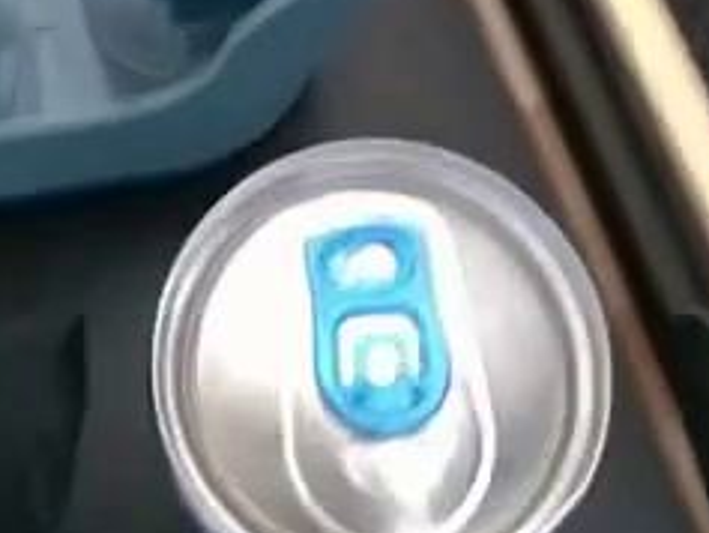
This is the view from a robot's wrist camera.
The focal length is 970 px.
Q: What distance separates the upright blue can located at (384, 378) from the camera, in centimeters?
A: 11.4
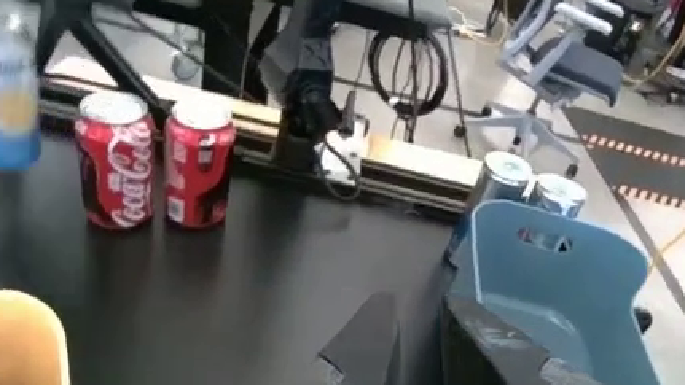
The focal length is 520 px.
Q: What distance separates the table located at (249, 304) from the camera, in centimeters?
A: 48.5
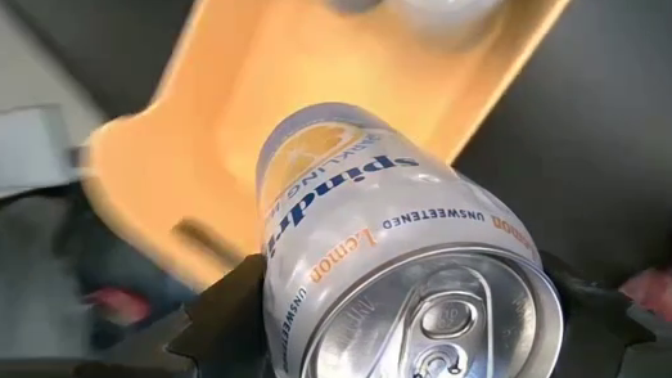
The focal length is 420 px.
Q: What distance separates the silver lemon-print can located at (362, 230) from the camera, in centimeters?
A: 7.8
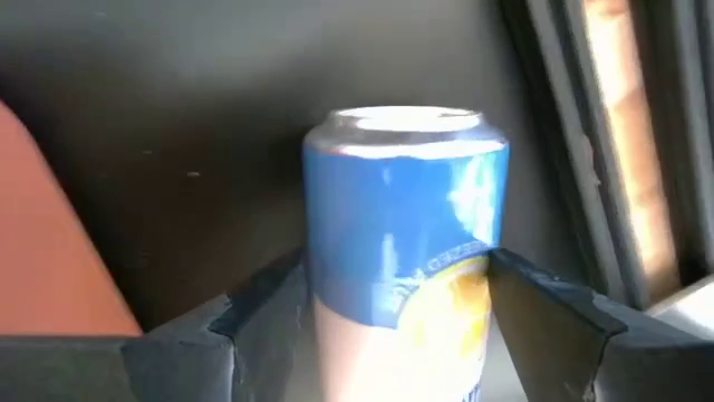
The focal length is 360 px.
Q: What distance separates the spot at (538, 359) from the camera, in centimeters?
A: 7.8
